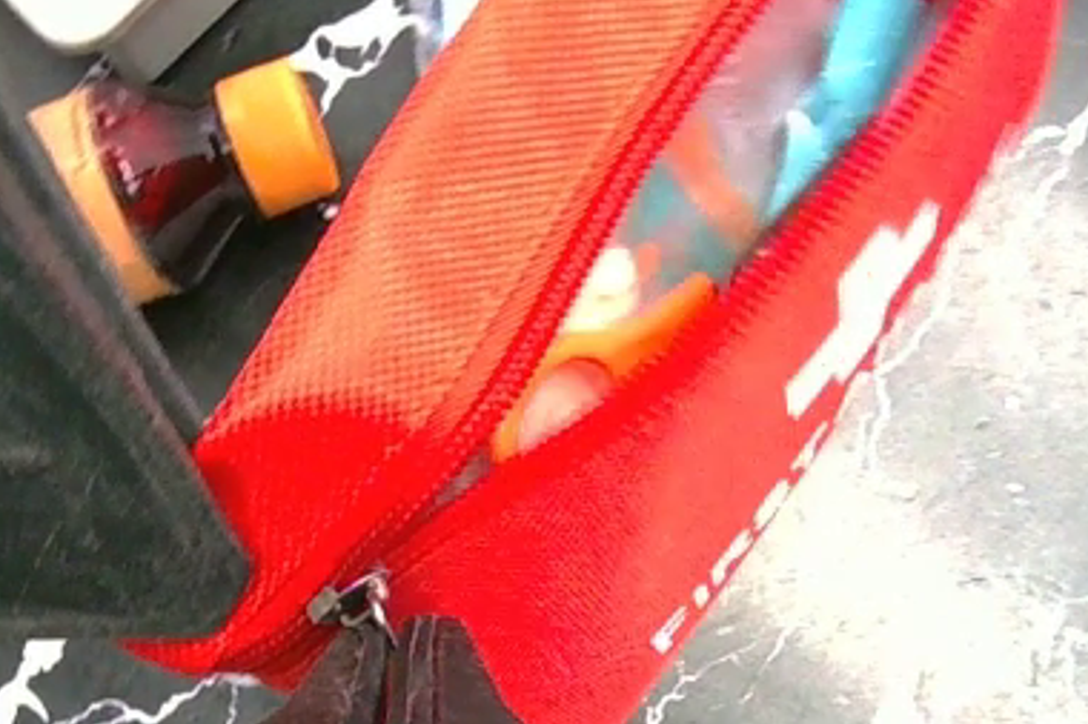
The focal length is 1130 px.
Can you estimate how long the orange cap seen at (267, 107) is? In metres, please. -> 0.027
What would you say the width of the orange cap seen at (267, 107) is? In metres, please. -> 0.018
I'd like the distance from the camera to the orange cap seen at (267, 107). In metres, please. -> 0.221
